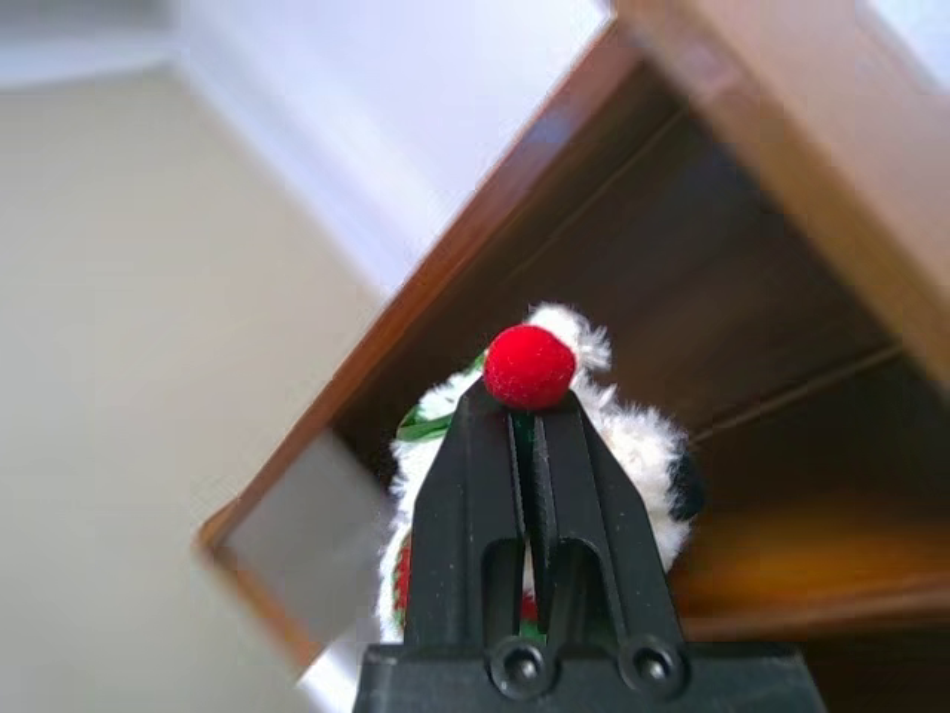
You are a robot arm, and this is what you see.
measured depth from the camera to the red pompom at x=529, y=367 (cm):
8.9
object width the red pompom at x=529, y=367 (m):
0.014
